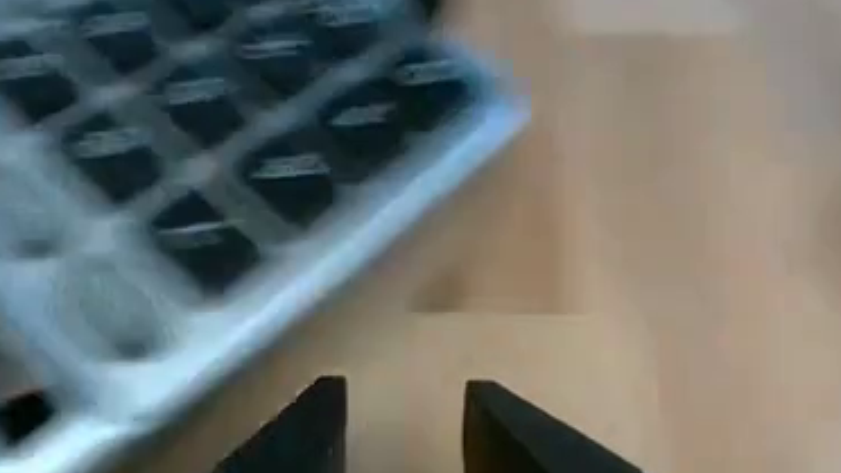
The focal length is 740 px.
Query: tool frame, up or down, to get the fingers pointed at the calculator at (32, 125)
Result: up
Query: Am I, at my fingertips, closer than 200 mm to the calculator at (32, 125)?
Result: yes
